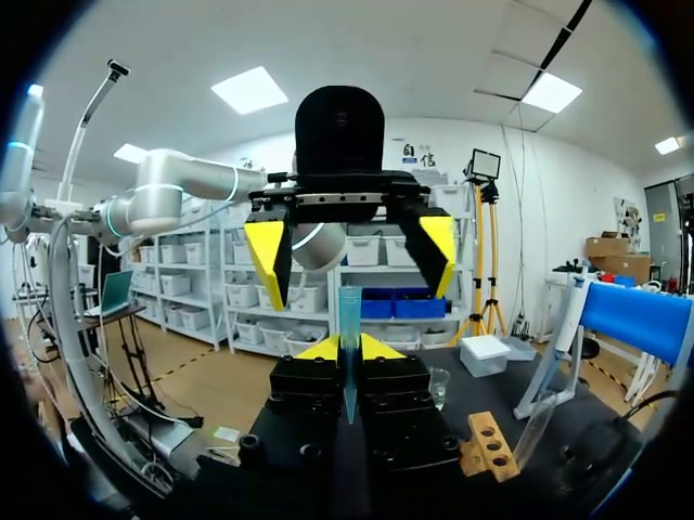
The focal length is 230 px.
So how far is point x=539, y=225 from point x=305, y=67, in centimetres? Roughly 297.3 cm.
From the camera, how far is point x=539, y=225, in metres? Roughly 2.027 m from the viewpoint.
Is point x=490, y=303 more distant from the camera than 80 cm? yes
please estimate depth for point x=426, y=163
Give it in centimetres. It's 226.0 cm away.
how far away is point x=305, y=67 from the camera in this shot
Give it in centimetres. 145.5 cm.
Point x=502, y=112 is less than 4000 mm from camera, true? yes
